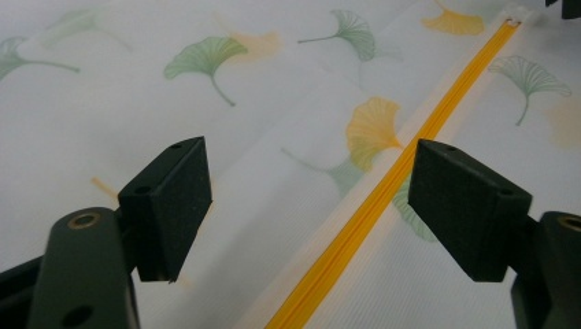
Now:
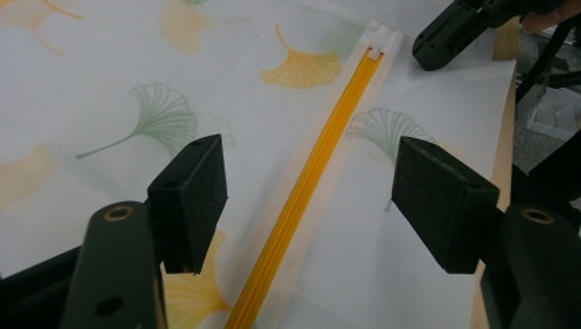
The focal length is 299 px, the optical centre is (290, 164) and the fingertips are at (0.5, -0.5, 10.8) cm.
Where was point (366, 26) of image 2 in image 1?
[506, 4]
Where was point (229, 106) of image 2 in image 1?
[398, 36]
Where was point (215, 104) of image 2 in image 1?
[388, 33]
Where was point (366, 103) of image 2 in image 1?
[506, 52]
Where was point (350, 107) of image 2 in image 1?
[491, 54]
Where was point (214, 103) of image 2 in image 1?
[387, 32]
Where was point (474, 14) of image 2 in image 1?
out of view
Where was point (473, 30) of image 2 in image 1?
out of view
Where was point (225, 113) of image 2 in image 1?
[395, 40]
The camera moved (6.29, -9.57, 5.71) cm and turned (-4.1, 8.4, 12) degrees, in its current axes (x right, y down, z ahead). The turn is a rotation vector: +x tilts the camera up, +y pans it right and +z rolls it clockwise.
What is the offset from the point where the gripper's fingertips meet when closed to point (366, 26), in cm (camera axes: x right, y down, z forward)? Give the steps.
Same point in image 1: (506, 4)
Lens distortion: small
With the camera's turn undone = (506, 4) rotated by (4.1, -8.4, -12) degrees = (416, -46)
Parallax in y = -46 - 26 = -72 px
Pixels from centre = -46 - 164 = -210 px
Depth = (focal length * move down - pixels from centre * move ahead) / parallax = (299 * (-9.57) - (-210) * 5.71) / (-72) = (-2861.43 - (-1199.1)) / (-72) = -1662.33 / (-72) = 23.1 cm
Right of the camera = (x - centre x) * depth / focal length = (366 - 290) * 23.1 / 299 = 5.9 cm
Down from the camera = (y - centre y) * depth / focal length = (26 - 164) * 23.1 / 299 = -10.7 cm
Offset = (right, down, depth) - fingertips = (5.9, -10.7, 23.1) - (0.5, -0.5, 10.8) = (5.4, -10.2, 12.3) cm
If I closed now, would that point be between the fingertips? no
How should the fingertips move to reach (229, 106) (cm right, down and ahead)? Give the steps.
Same point in image 1: (398, 36)
Lens distortion: small
With the camera's turn undone = (398, 36) rotated by (4.1, -8.4, -12) degrees = (323, 0)
Parallax in y = 0 - 106 = -106 px
Pixels from centre = 0 - 164 = -164 px
Depth = (focal length * move down - pixels from centre * move ahead) / parallax = (299 * (-9.57) - (-164) * 5.71) / (-106) = (-2861.43 - (-936.44)) / (-106) = -1924.99 / (-106) = 18.2 cm
Right of the camera = (x - centre x) * depth / focal length = (229 - 290) * 18.2 / 299 = -3.7 cm
Down from the camera = (y - centre y) * depth / focal length = (106 - 164) * 18.2 / 299 = -3.5 cm
Offset = (right, down, depth) - fingertips = (-3.7, -3.5, 18.2) - (0.5, -0.5, 10.8) = (-4.2, -3.0, 7.4) cm
If I closed now, would that point be between the fingertips? no
